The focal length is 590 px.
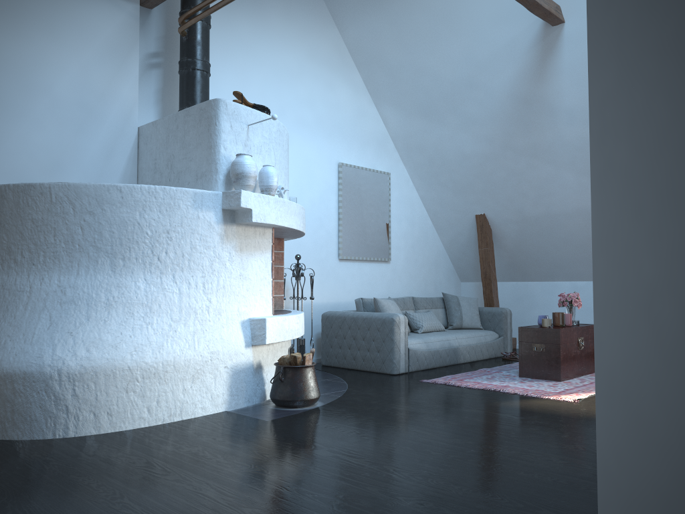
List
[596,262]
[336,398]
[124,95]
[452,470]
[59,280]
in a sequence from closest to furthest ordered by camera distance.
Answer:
1. [596,262]
2. [452,470]
3. [59,280]
4. [336,398]
5. [124,95]

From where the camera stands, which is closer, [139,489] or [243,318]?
[139,489]

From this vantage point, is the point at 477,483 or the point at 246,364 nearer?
the point at 477,483

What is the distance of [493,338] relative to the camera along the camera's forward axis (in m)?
7.39

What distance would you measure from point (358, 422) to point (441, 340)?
294 cm

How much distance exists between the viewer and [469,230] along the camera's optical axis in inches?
329

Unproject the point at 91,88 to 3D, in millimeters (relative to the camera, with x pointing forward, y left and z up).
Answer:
(4958, 2099, 1412)

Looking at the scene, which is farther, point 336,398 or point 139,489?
point 336,398

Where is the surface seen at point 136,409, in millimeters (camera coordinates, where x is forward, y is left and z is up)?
(3740, 1301, -959)

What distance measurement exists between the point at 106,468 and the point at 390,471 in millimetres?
1396

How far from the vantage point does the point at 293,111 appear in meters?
6.81

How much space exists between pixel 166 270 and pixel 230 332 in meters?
0.66

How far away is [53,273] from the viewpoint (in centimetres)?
391

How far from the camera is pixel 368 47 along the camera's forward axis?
24.0 feet

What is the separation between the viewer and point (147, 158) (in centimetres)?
512

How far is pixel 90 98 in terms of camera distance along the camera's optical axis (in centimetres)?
495

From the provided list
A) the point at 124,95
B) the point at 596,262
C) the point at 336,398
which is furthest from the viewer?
the point at 124,95

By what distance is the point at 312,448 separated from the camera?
10.7 ft

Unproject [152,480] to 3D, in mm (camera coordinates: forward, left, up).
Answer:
(2731, 876, -1030)

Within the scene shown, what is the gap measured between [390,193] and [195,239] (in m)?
4.14

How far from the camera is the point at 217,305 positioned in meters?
4.30

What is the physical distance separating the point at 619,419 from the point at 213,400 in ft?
12.1

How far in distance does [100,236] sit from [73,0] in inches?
88.4
